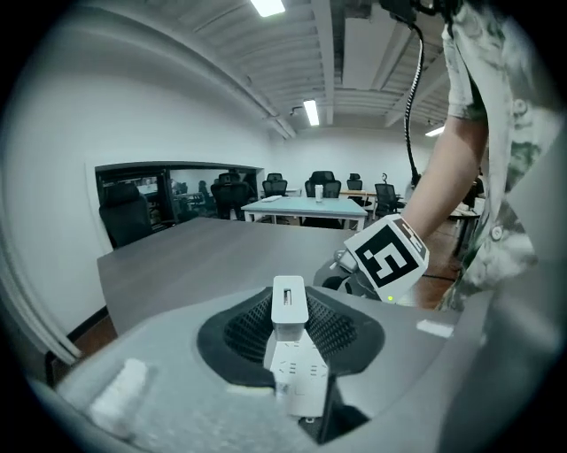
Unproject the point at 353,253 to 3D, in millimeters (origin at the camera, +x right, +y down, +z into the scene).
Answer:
(82, 36, 148)

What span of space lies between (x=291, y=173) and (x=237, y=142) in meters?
1.82

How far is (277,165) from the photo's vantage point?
377.3cm

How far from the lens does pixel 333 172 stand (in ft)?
11.05

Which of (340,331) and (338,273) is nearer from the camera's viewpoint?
(340,331)

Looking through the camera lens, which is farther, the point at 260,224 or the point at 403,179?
the point at 403,179

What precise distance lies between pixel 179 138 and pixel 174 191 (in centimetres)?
67.6

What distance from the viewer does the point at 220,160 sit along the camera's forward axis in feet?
6.48

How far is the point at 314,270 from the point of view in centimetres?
37.7

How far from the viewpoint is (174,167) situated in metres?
1.35

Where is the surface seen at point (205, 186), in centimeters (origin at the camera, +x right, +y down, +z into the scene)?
(-126.0, -59.7, 191.5)

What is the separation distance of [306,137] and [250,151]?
1693 millimetres

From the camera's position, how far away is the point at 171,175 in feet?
4.40

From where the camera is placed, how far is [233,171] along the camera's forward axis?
2.55 meters

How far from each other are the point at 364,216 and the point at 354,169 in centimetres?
287.5

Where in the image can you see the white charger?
[289, 313]

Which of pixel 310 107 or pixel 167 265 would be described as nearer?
pixel 167 265

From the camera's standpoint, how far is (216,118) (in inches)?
65.53
